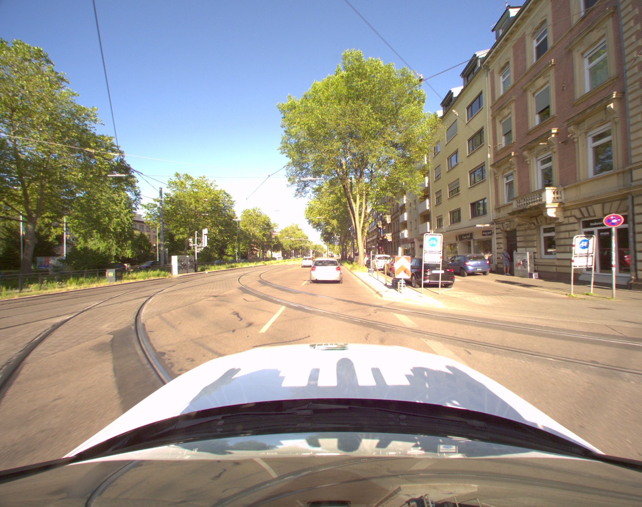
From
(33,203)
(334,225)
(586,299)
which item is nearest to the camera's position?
(586,299)

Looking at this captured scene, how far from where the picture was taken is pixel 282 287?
37.4ft

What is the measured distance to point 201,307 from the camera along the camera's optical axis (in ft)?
23.2

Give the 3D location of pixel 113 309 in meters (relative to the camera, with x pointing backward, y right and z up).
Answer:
(-6.96, -6.14, -1.64)

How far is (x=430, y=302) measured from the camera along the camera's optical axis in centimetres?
714

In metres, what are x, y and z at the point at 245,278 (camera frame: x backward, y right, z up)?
(-15.68, -5.21, -1.72)

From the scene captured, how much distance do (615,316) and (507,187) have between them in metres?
13.9

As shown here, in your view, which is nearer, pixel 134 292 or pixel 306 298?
pixel 306 298

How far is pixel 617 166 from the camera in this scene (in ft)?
32.3

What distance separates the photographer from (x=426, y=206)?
29.7m

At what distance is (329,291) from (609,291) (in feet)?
34.8

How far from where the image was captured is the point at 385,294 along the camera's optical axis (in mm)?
8220

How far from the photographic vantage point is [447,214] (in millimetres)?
25002

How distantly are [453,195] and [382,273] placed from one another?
12.1 meters

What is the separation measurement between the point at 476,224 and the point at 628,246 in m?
10.7

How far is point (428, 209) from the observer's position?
3005 centimetres

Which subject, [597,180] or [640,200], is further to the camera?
[597,180]

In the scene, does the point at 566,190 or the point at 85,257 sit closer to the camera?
the point at 566,190

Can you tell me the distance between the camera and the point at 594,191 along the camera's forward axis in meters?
10.7

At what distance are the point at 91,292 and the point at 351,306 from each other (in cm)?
1228

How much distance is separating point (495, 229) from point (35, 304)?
2432 cm

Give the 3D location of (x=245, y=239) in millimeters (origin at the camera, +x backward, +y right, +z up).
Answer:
(-67839, -22566, 3606)

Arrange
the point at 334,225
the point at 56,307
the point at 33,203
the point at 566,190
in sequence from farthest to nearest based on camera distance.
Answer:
1. the point at 334,225
2. the point at 33,203
3. the point at 566,190
4. the point at 56,307
